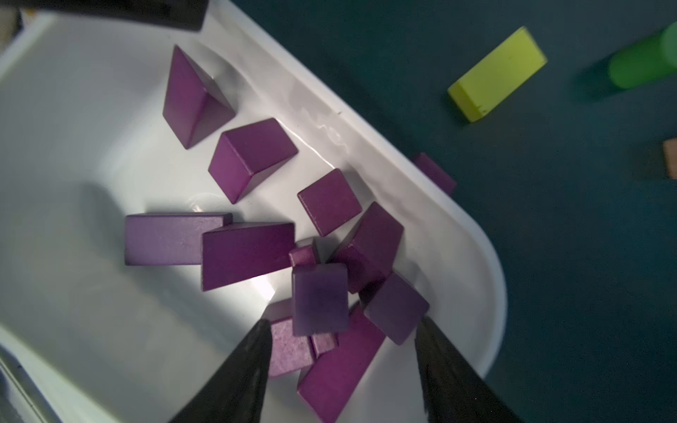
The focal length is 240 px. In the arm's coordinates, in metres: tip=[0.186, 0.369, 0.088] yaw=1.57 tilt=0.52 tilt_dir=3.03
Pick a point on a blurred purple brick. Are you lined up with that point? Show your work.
Blurred purple brick: at (319, 298)
Spot straight below the gripper: (335, 306)
Offset right in the image ~ -0.008 m
Offset up in the image ~ 0.004 m
Image right, in the arm's axes = (cos(yaw), sin(yaw)) = (cos(1.57), sin(1.57)) = (0.001, 1.000)
Image up, in the arm's axes = (-sin(yaw), cos(yaw)) = (-1.000, 0.001)
Move = offset right * image right + offset up * image up = -0.008 * (0.001, 1.000) + 0.004 * (-1.000, 0.001) = (-0.004, -0.008) m
New position = tip + move = (0.186, 0.369) + (-0.004, -0.008) = (0.182, 0.361) m
Length of the move = sqrt((-0.004)**2 + (-0.008)**2) = 0.009 m
Lined up (within 0.02 m)? 0.009 < 0.02, so yes
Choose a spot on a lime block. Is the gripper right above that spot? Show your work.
Lime block: at (498, 73)
Spot straight below the gripper: (335, 306)
Offset right in the image ~ 0.114 m
Offset up in the image ~ 0.138 m
Image right, in the arm's axes = (cos(yaw), sin(yaw)) = (cos(1.57), sin(1.57)) = (0.001, 1.000)
Image up, in the arm's axes = (-sin(yaw), cos(yaw)) = (-1.000, 0.001)
Move = offset right * image right + offset up * image up = 0.114 * (0.001, 1.000) + 0.138 * (-1.000, 0.001) = (-0.138, 0.114) m
New position = tip + move = (0.186, 0.369) + (-0.138, 0.114) = (0.048, 0.483) m
Length of the move = sqrt((-0.138)**2 + 0.114**2) = 0.179 m
Lined up (within 0.02 m)? 0.179 >= 0.02, so no
